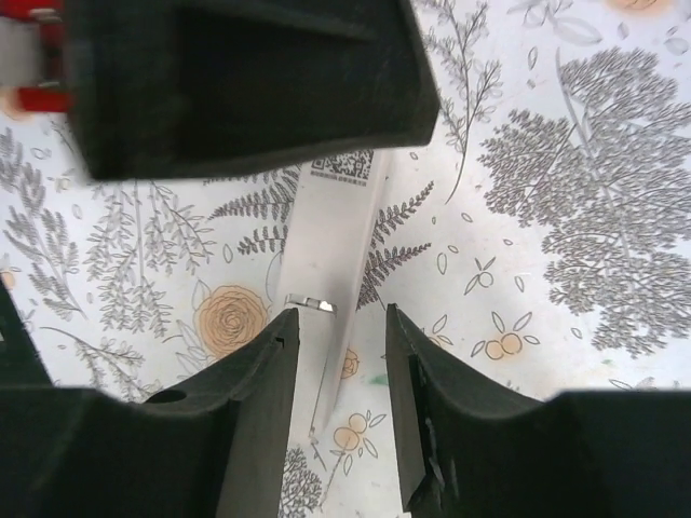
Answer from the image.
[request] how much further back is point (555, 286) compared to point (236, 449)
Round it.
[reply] Around 0.12 metres, I think.
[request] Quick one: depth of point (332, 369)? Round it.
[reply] I'd say 0.19 metres.
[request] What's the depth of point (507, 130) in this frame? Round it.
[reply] Roughly 0.19 metres from the viewpoint.
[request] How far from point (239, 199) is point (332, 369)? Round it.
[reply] About 0.10 metres.
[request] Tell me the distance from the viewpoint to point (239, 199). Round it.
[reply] Looks like 0.21 metres.
